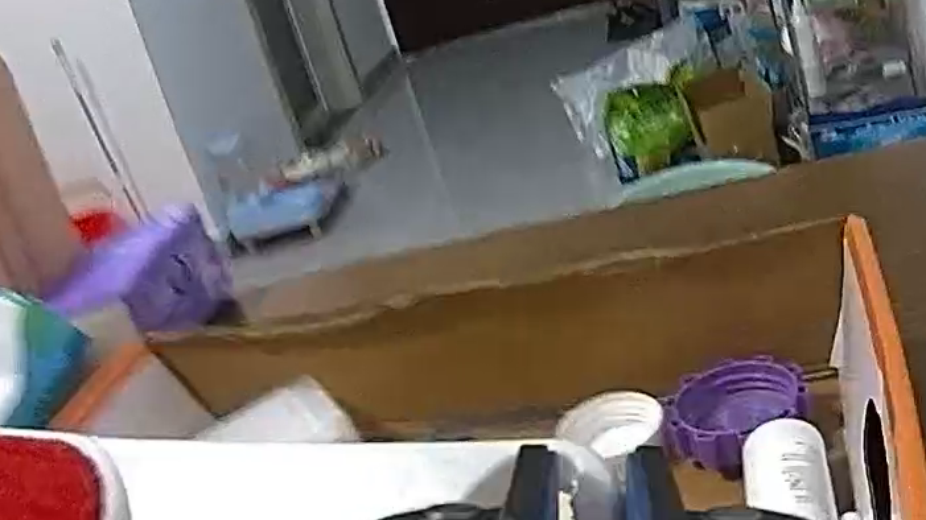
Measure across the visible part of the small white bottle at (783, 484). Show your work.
Real span ≈ 2.9 cm
Edges: (742, 491), (831, 477)
Span in pixels = sqrt((831 - 742)^2 + (491 - 477)^2) = 90 px
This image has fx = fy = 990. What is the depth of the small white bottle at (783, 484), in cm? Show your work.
Depth = focal length * real span / span in pixels = 990 * 2.9 / 90 = 31.9 cm
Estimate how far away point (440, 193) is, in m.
3.02
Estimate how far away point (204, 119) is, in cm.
293.3
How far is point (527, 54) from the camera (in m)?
4.28
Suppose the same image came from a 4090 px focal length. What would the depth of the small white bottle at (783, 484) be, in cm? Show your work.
Depth = focal length * real span / span in pixels = 4090 * 2.9 / 90 = 131.8 cm
